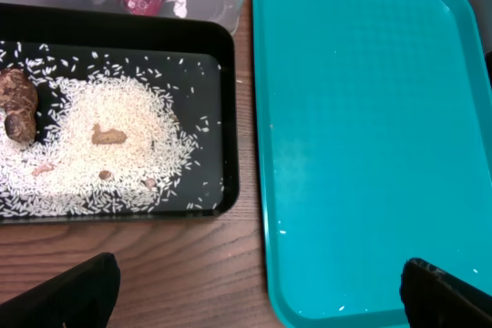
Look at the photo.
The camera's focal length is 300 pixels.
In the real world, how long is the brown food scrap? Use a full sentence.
End to end, the brown food scrap spans about 2.6 in.
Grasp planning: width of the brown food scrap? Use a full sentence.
From the image, the width of the brown food scrap is estimated at 1.1 in.
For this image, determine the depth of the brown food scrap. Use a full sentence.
Looking through the camera, the brown food scrap is about 9.4 in away.
